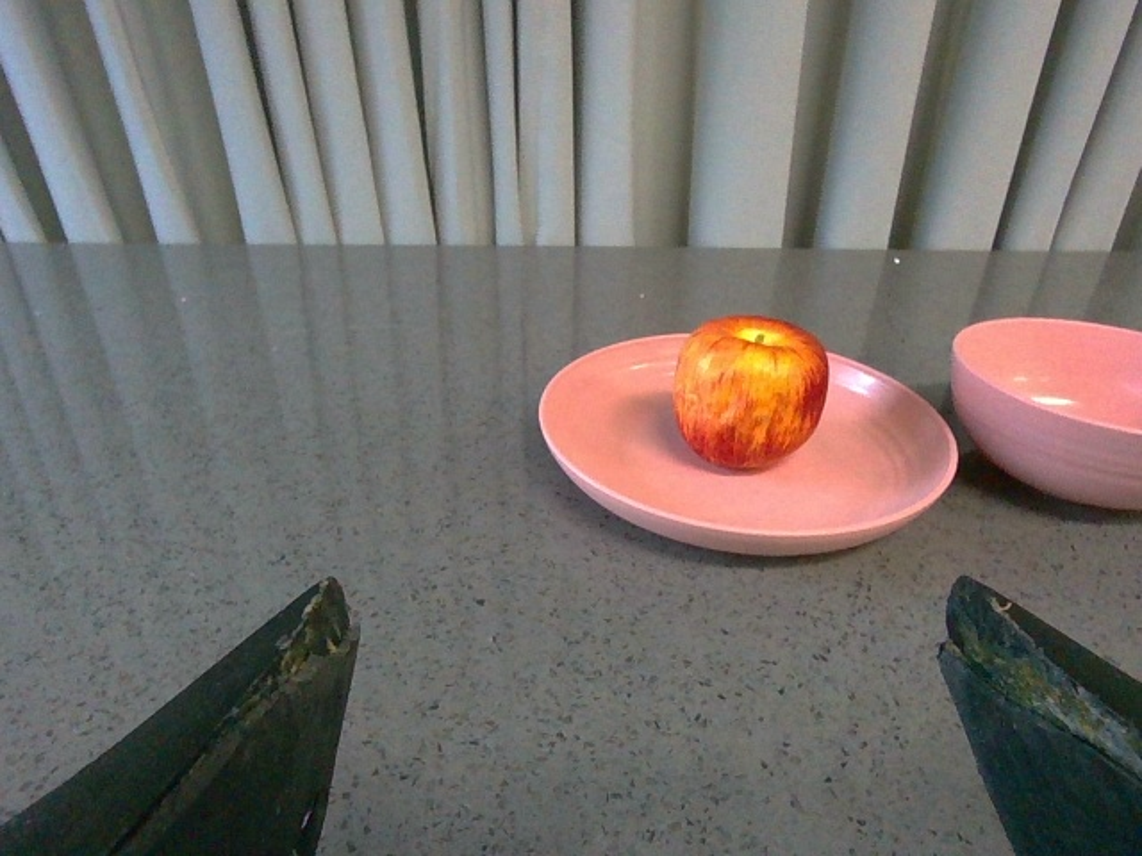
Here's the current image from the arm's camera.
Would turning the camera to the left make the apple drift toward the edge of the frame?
yes
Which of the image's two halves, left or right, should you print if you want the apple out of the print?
left
